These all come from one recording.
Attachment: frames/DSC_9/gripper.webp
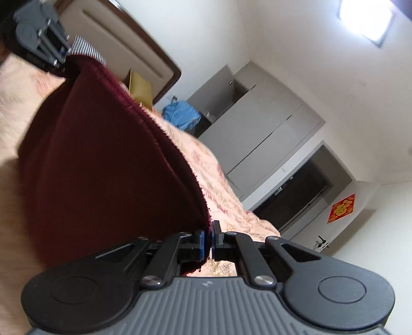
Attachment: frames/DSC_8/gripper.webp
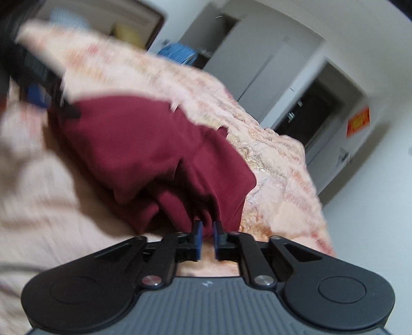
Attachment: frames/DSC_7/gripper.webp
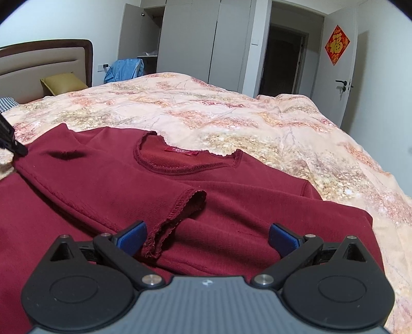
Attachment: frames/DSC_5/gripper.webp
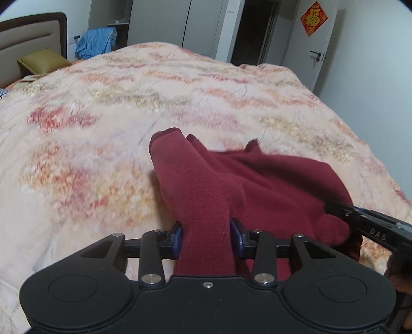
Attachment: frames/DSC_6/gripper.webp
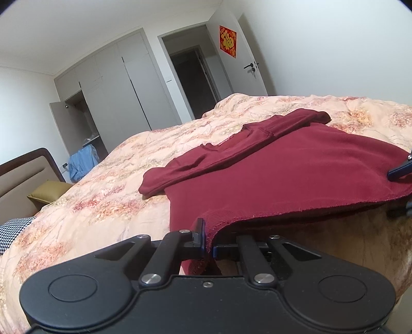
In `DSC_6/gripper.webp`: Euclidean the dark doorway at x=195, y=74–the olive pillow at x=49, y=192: 4.07 m
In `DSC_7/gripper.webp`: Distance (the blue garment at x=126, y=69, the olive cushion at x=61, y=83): 1.16 m
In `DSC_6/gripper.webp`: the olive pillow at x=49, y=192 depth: 1.30 m
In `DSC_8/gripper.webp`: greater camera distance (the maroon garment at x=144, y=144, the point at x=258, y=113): the point at x=258, y=113
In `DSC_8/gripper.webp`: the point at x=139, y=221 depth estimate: 0.16 m
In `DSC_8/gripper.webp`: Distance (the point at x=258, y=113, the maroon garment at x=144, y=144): 2.86 m
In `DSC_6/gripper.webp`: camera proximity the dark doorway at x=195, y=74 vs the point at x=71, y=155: the point at x=71, y=155
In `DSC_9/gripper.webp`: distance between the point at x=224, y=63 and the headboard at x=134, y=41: 1.82 m
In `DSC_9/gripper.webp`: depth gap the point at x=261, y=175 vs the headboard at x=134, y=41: 1.50 m
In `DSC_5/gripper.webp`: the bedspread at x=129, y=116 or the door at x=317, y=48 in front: the bedspread
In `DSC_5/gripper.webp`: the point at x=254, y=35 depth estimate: 3.26 m
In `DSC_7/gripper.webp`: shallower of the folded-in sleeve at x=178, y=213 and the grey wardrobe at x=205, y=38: the folded-in sleeve
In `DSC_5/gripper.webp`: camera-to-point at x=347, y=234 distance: 0.17 m
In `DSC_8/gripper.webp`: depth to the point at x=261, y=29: 2.30 m
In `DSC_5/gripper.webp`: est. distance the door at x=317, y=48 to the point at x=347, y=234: 2.38 m
